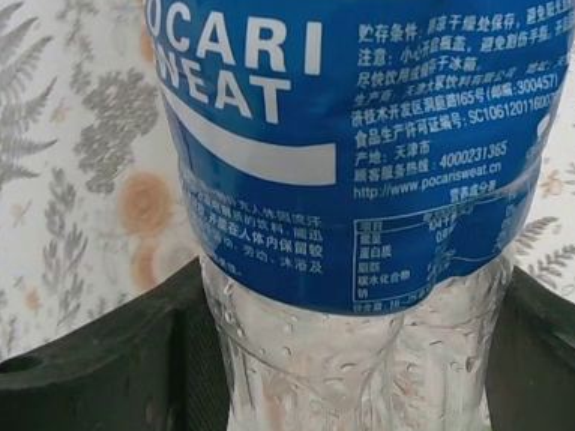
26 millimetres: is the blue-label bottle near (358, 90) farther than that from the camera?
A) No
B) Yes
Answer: B)
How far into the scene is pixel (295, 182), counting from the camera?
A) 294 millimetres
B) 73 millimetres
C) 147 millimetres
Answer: B)
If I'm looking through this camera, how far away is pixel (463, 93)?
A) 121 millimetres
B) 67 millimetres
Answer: B)
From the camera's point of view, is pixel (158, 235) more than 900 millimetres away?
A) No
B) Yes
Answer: A)
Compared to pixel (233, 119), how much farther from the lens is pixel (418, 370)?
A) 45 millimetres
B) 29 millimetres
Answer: B)
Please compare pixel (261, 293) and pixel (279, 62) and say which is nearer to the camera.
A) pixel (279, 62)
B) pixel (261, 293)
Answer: A)
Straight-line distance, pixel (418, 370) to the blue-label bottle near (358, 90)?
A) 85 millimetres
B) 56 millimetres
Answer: B)
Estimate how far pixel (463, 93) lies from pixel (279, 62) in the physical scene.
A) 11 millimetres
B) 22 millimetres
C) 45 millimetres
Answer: B)
